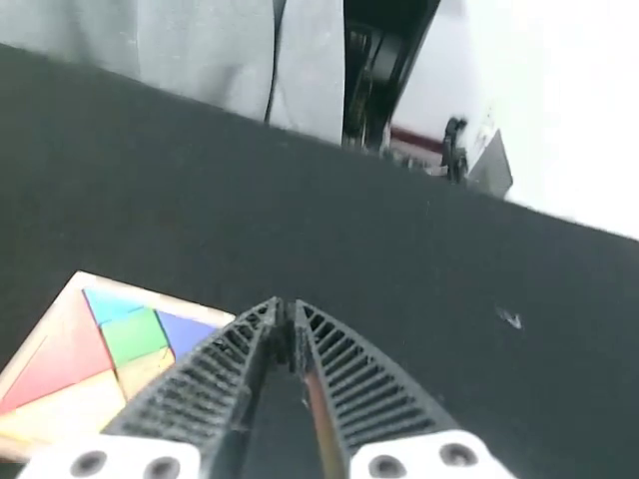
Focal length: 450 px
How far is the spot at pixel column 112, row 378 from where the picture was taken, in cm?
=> About 28.3 cm
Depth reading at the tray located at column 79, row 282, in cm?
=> About 32.2 cm
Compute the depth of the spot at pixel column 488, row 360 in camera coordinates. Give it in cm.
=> About 34.8 cm
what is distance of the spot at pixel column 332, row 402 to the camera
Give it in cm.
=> About 8.8 cm
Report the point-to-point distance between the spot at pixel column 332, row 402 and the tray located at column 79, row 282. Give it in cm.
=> About 28.9 cm
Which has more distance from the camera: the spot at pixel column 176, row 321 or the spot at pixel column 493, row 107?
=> The spot at pixel column 493, row 107
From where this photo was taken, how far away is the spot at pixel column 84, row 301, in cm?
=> About 31.3 cm
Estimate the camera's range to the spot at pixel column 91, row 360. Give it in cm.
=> About 28.8 cm
